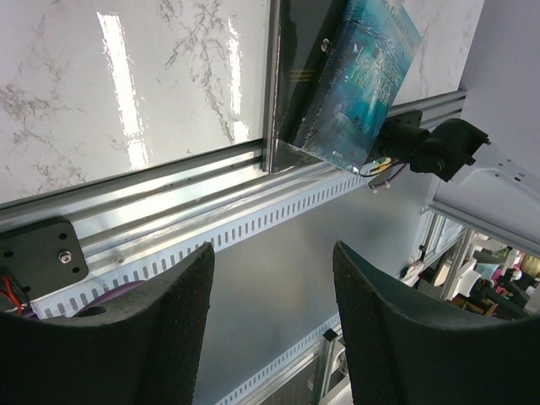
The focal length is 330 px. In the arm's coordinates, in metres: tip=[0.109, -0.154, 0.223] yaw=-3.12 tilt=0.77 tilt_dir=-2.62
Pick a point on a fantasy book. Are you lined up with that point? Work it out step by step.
Fantasy book: pixel (375, 41)
Spot straight below the gripper: (115, 129)
Offset right in the image ≈ 0.308 m
Offset up in the image ≈ 0.056 m
Image right, in the arm's axes = (cos(yaw), sin(yaw)) = (cos(-3.12), sin(-3.12)) = (-1.000, -0.022)
Image up, in the arm's axes = (-sin(yaw), cos(yaw)) = (0.022, -1.000)
Move = offset right × image right + offset up × image up = 0.308 × (-1.000, -0.022) + 0.056 × (0.022, -1.000) = (-0.307, -0.063) m
New position = tip + move = (0.109, -0.154) + (-0.307, -0.063) = (-0.198, -0.217) m
Length of the move = √((-0.307)² + (-0.063)²) = 0.313 m
Lined up (within 0.02 m)? 0.313 ≥ 0.02, so no
